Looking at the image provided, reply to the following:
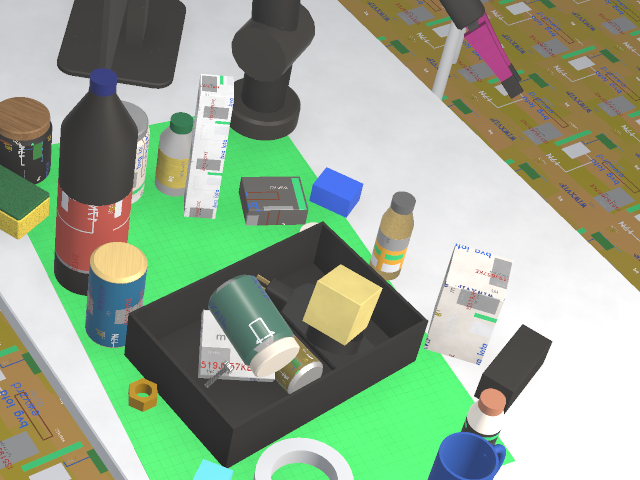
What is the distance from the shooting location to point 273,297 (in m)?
1.69

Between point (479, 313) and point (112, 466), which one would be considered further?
point (479, 313)

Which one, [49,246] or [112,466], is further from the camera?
[49,246]

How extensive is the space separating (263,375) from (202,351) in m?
0.08

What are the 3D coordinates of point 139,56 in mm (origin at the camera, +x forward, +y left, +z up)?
(2081, 266, 271)

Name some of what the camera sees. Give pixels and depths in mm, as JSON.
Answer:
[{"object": "nut", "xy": [142, 388], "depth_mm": 1645}, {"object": "box", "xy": [468, 304], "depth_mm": 1704}]

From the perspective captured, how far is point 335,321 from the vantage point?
5.484 feet

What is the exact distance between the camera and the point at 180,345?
67.23 inches

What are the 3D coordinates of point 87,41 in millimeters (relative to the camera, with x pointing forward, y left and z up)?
(2085, 344, 294)

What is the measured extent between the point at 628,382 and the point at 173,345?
0.58m

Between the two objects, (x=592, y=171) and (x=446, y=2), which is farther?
(x=592, y=171)

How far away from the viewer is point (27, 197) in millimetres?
1790

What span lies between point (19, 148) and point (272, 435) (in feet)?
1.67

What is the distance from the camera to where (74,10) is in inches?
84.00

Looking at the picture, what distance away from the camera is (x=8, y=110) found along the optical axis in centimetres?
181.6

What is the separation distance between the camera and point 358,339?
1704mm

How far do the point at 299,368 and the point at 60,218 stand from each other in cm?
33.6

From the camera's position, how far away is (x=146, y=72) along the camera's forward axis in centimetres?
205.7
